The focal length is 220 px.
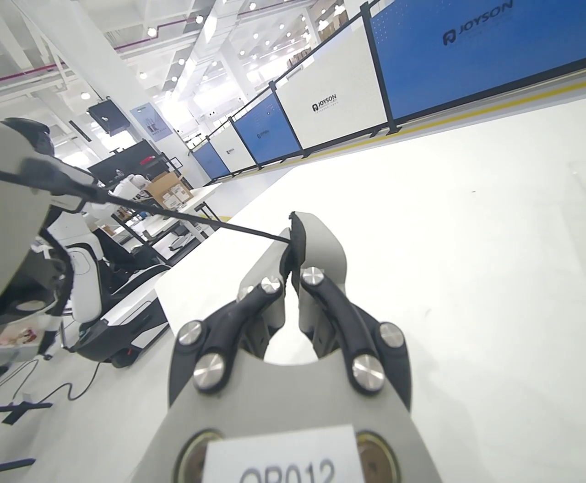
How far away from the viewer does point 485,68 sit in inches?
62.99

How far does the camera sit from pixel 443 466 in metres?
0.110

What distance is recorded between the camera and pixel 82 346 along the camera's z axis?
3.962 ft

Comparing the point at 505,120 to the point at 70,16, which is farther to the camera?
the point at 70,16

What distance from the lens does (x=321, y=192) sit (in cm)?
46.9

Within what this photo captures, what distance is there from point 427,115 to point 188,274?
8.565 ft

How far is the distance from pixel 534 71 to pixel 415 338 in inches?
94.53

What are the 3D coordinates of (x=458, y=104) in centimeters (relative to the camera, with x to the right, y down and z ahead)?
(146.5, -113.0, 186.9)

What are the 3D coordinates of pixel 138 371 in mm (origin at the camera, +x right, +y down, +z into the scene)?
(-1067, 956, 1357)

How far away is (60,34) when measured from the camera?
12.506ft

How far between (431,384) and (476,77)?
2439 mm

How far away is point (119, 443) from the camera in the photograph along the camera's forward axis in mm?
1045

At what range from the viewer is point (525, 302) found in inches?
5.91

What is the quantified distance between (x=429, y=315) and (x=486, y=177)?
8.42 inches

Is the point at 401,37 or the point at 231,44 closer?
the point at 401,37

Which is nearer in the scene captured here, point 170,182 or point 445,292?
point 445,292

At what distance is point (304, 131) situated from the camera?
296.6 cm
